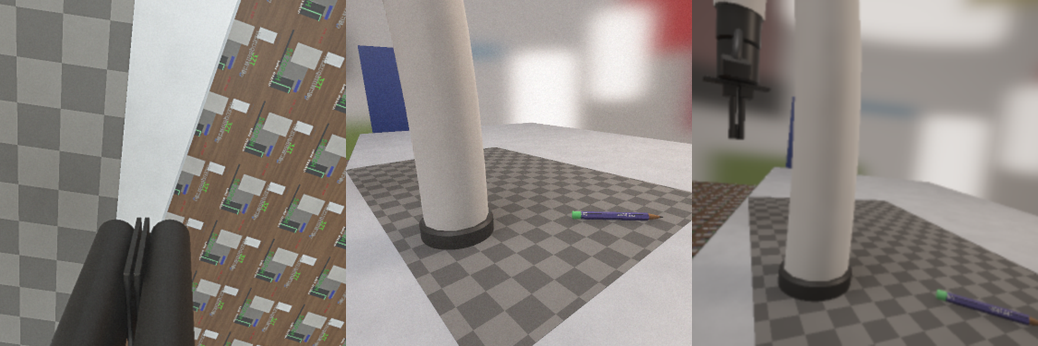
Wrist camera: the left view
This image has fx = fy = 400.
Need the closer of the spot at <109, 47> and the spot at <342, 140> to the camera. Use a full sentence. In this photo, of the spot at <109, 47> and the spot at <342, 140>, the one closer to the camera is the spot at <109, 47>.
Which one is farther, camera-wise: the spot at <251, 67> or the spot at <324, 275>? Use a full sentence. Comparing the spot at <324, 275> and the spot at <251, 67>, the more distant object is the spot at <324, 275>.
What's the range from the camera to the spot at <201, 126>, in inches? Use a full sentence. From the lens, the spot at <201, 126> is about 40.1 in away.
